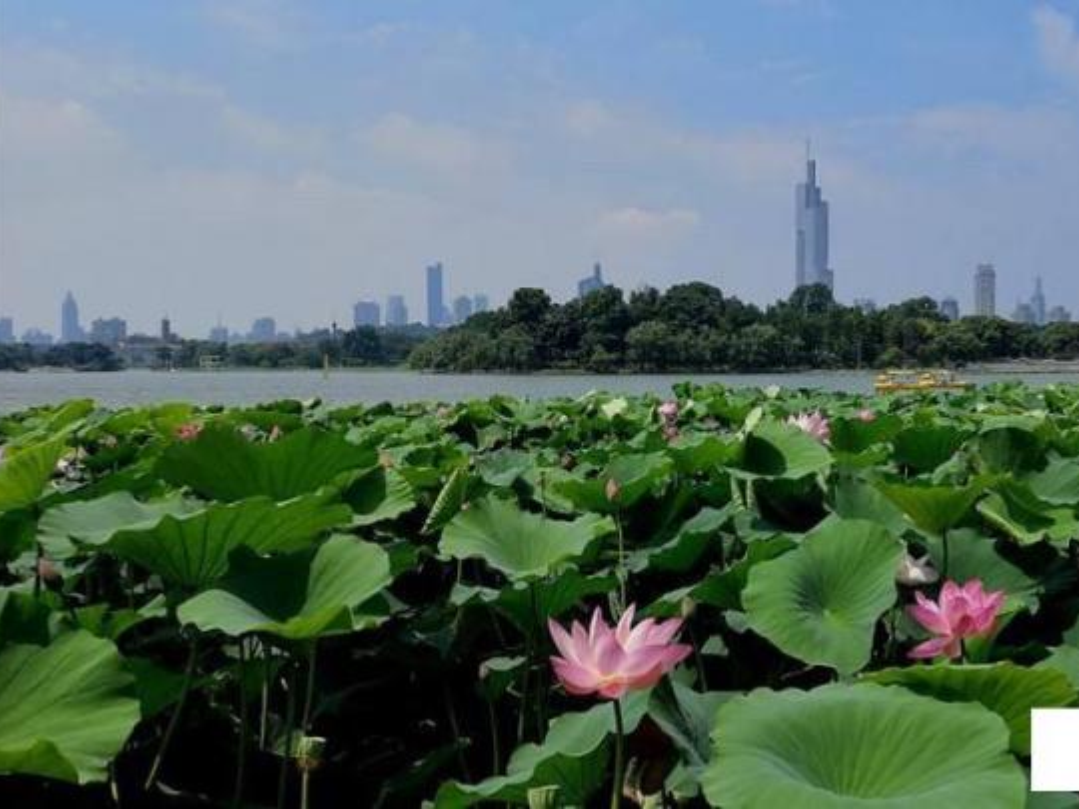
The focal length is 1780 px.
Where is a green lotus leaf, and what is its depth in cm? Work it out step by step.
Pixel: (222, 536)
Edges: (110, 552), (348, 512)
Size in the image = √((348 − 110)² + (552 − 512)²) = 241 px
Physical size ≈ 43.7 cm
Distance from the camera = focal length × physical size / size in the image = 1780 × 43.7 / 241 = 322.8 cm
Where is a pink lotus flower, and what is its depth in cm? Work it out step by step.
Pixel: (614, 654)
Edges: (550, 662), (688, 646)
Size in the image = √((688 − 550)² + (662 − 646)²) = 139 px
Physical size ≈ 21.0 cm
Distance from the camera = focal length × physical size / size in the image = 1780 × 21.0 / 139 = 268.9 cm
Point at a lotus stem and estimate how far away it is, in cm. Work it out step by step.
Pixel: (176, 712)
Edges: (146, 790), (198, 636)
Size in the image = √((198 − 146)² + (790 − 636)²) = 163 px
Physical size ≈ 29.4 cm
Distance from the camera = focal length × physical size / size in the image = 1780 × 29.4 / 163 = 321.1 cm
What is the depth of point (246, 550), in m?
3.175
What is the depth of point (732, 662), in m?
3.623
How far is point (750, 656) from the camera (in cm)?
361.4
